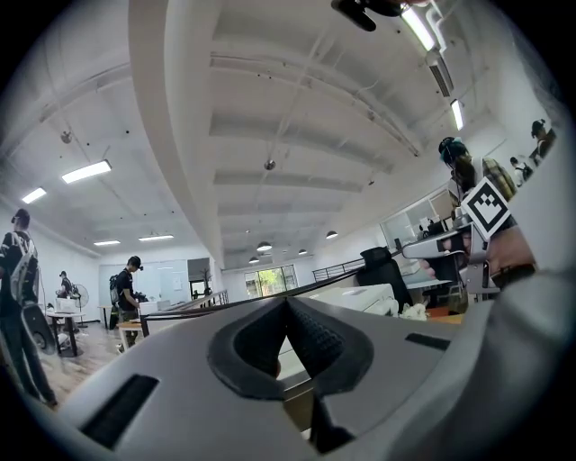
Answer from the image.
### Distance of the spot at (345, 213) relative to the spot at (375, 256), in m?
5.87 meters

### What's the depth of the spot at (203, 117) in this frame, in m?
1.31 meters

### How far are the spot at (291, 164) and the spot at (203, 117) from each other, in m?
2.38 meters

